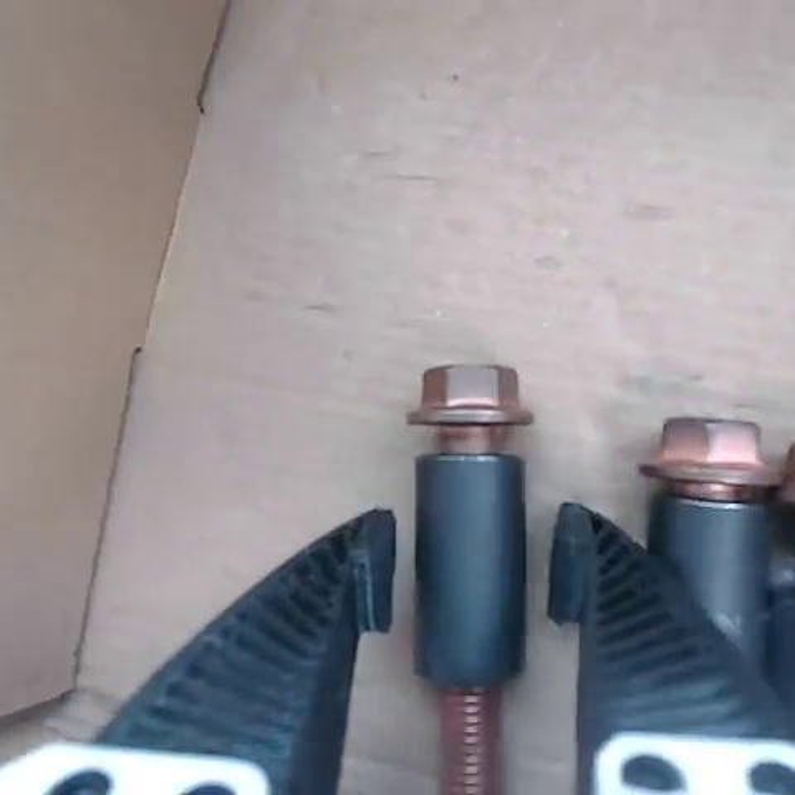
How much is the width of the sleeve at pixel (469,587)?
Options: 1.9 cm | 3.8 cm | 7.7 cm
1.9 cm
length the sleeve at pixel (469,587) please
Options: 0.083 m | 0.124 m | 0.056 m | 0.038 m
0.038 m
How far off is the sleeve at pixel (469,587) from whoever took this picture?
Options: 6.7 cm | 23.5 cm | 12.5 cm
12.5 cm
